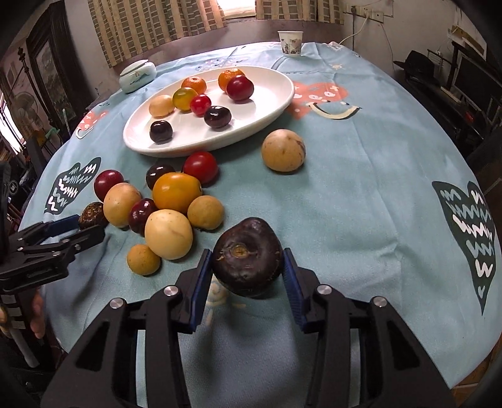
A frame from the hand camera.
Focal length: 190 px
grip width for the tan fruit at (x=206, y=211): 3 cm
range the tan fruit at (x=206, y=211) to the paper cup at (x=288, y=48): 53 cm
